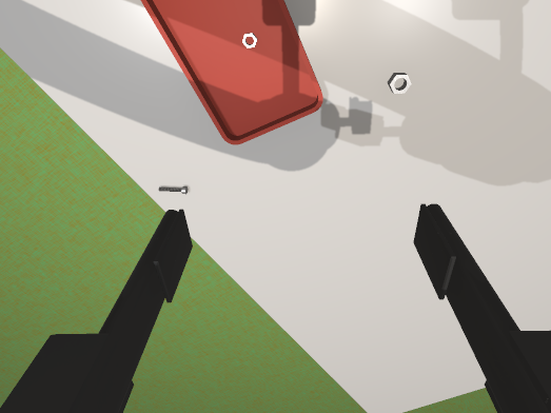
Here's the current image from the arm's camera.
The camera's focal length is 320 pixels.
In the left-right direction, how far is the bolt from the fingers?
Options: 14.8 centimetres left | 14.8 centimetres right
14.8 centimetres left
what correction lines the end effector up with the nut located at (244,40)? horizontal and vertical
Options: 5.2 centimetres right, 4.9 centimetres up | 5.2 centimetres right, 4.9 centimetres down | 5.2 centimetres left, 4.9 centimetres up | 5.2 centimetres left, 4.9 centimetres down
5.2 centimetres left, 4.9 centimetres up
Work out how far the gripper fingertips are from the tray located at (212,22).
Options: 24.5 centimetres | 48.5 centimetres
24.5 centimetres
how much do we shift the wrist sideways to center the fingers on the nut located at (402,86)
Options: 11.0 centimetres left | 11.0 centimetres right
11.0 centimetres right
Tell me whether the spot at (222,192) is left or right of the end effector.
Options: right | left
left
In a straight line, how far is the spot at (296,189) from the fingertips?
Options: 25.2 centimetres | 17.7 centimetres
25.2 centimetres
